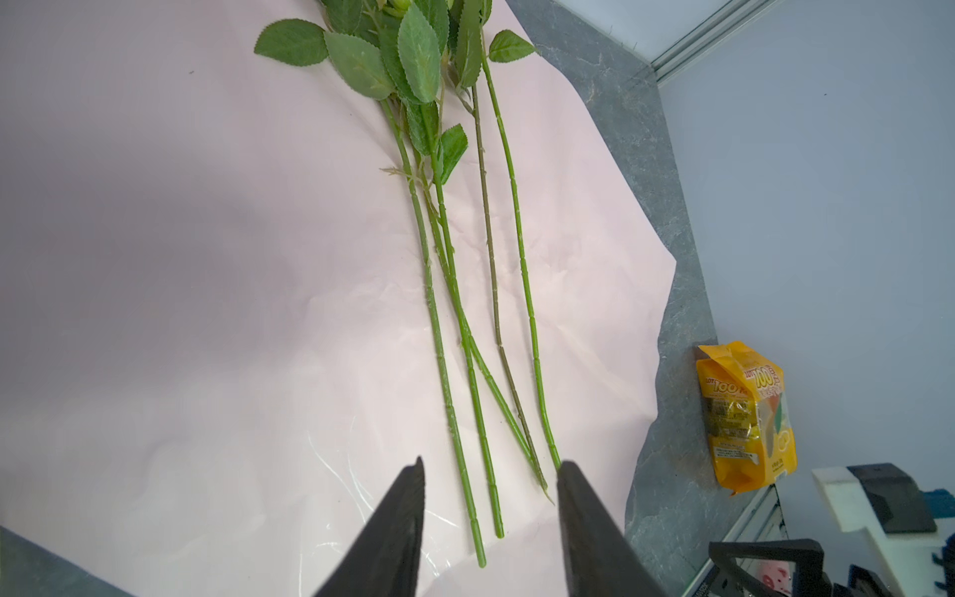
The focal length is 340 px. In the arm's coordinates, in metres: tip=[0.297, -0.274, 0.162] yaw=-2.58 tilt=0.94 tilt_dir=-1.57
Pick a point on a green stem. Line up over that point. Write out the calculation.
Green stem: at (542, 405)
Going straight down, the gripper lands at: (341, 441)
Error right in the image ≈ 0.166 m
Error up in the image ≈ 0.017 m
Image right, in the arm's axes = (cos(yaw), sin(yaw)) = (cos(-2.58), sin(-2.58)) = (-0.846, -0.533)
Image up, in the arm's axes = (-sin(yaw), cos(yaw)) = (0.533, -0.846)
Move = error right · image right + error up · image up = 0.166 · (-0.846, -0.533) + 0.017 · (0.533, -0.846) = (-0.131, -0.103) m
Target = tip + move = (0.297, -0.274) + (-0.131, -0.103) = (0.166, -0.377) m
Distance to move = √((-0.131)² + (-0.103)²) = 0.167 m
Lined up to begin with (within 0.02 m)? 0.167 ≥ 0.02, so no
